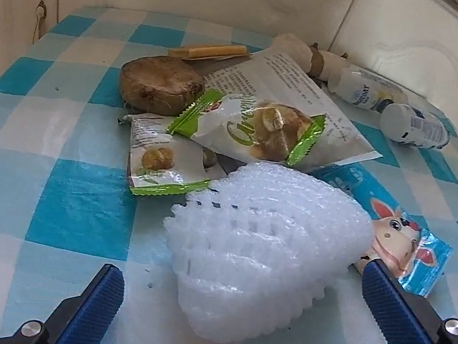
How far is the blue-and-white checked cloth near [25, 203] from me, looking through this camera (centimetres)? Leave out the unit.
13

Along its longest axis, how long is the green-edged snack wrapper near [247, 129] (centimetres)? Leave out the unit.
8

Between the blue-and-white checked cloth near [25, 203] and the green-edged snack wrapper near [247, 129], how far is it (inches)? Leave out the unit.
5

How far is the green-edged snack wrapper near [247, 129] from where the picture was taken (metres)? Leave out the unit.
0.16

